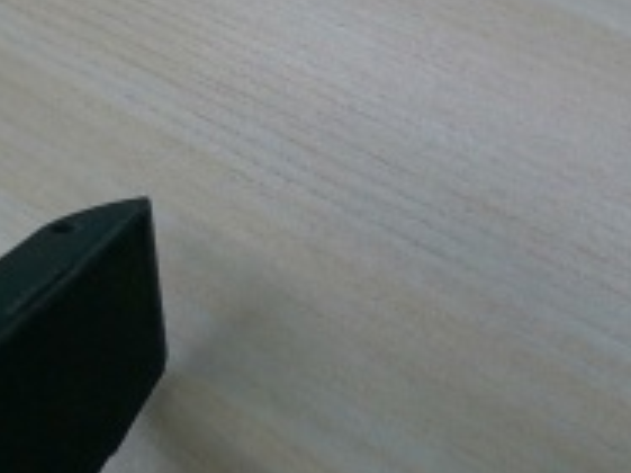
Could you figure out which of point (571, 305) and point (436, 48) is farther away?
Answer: point (436, 48)
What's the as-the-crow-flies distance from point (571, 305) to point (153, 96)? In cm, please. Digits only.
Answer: 7.5
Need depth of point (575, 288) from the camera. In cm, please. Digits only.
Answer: 10.0
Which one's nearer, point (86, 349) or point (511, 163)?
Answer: point (86, 349)
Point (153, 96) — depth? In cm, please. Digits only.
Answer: 12.6
